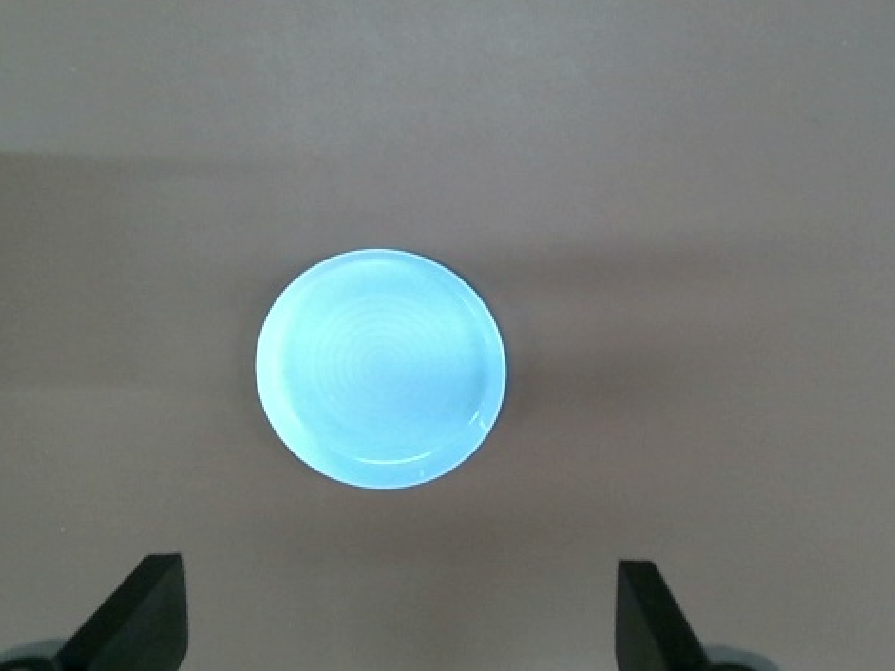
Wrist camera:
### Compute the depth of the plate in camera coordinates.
559 mm.

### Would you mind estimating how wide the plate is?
184 mm.

